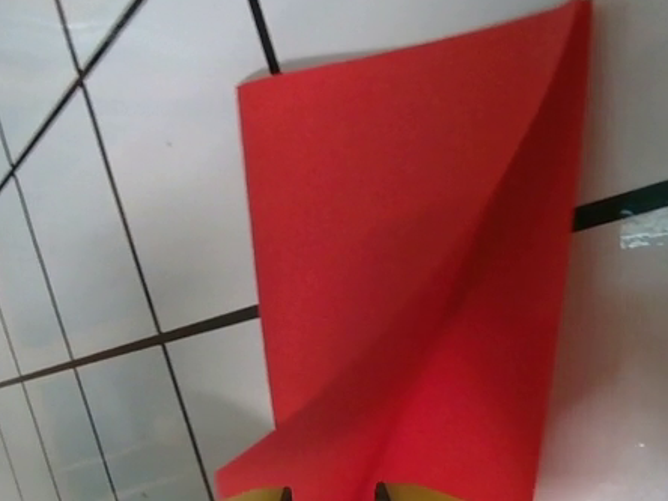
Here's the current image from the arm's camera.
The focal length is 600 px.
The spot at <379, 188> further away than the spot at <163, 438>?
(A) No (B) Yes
A
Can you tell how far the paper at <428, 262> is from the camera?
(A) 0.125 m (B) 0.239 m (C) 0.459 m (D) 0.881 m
A
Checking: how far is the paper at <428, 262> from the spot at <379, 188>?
0.019 m.
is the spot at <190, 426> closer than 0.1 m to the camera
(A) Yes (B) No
B
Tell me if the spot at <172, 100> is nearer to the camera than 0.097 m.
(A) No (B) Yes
A
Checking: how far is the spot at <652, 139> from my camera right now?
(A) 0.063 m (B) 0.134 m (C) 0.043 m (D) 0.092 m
D
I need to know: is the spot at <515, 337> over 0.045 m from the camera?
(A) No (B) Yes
B
